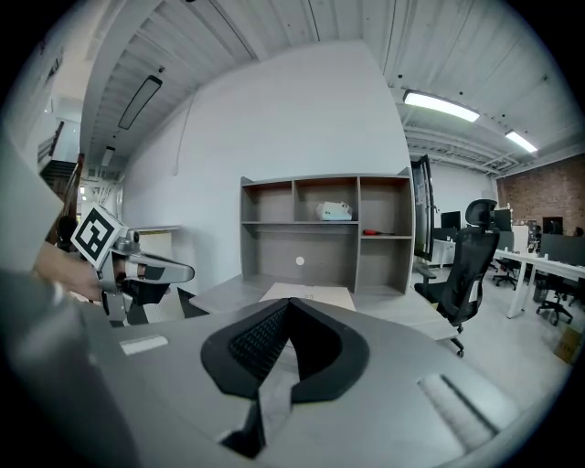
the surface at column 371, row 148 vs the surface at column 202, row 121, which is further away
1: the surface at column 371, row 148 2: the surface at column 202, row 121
2: the surface at column 202, row 121
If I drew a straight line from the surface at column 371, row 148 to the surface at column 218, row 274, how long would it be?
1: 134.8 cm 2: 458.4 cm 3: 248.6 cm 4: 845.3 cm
1: 134.8 cm
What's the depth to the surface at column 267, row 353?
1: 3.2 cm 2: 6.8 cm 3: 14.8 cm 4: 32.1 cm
2: 6.8 cm
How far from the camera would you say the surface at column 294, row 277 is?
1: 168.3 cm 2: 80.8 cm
2: 80.8 cm
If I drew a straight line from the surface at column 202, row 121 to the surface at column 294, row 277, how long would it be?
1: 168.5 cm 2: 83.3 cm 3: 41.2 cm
1: 168.5 cm
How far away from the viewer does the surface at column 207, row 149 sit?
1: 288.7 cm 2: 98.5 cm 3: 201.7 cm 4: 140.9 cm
2: 98.5 cm
